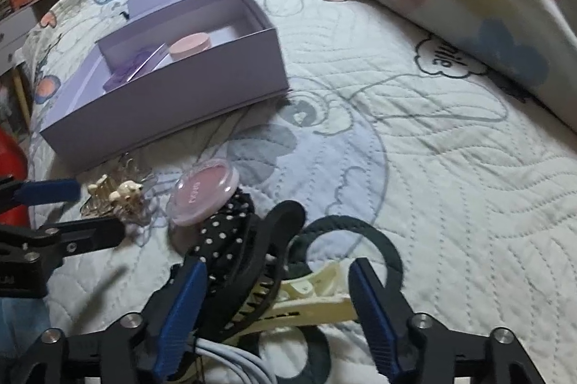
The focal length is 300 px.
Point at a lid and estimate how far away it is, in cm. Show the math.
Position in the image: (207, 184)
Endpoints: (170, 220), (230, 163)
Size in pixels = sqrt((230 - 170)^2 + (220 - 163)^2) = 83 px
Physical size: about 5.2 cm
Depth = focal length * physical size / size in pixels = 300 * 5.2 / 83 = 18.8 cm
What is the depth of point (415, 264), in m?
0.15
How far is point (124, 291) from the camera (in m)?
0.15
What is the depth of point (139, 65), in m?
0.31
